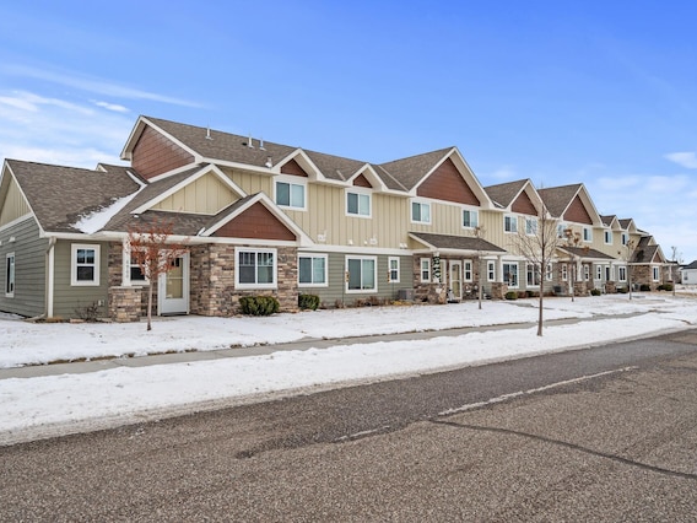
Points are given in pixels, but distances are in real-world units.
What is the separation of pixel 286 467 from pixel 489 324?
15271mm

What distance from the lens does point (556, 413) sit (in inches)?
269

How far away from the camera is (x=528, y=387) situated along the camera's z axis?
8.56 m

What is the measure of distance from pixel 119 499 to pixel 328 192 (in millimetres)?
21960

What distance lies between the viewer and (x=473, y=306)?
27.6 metres

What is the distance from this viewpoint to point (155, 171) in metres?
23.7

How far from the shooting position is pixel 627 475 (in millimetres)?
4651

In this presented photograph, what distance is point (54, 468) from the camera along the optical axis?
4893mm

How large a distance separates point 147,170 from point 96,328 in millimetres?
11002

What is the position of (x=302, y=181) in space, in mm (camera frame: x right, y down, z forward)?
(-2093, -3660, 24379)

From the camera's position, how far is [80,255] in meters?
17.8

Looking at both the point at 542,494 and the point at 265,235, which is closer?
the point at 542,494

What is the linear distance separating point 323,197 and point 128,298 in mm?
10744

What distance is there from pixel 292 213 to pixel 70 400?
674 inches

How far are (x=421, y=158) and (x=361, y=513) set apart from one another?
98.0ft

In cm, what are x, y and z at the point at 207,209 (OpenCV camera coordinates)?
(-542, -201, 2061)

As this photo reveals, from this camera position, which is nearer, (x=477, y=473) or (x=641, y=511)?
(x=641, y=511)

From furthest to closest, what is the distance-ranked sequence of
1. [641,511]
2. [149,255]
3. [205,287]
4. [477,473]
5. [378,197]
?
[378,197]
[205,287]
[149,255]
[477,473]
[641,511]

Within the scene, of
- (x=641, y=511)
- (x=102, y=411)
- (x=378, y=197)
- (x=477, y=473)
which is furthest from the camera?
(x=378, y=197)

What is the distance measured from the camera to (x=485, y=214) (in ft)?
113

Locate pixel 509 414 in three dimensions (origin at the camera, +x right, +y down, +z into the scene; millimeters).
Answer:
(2028, 1919, 6775)

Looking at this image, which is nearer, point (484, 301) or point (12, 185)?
point (12, 185)

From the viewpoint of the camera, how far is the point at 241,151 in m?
23.8
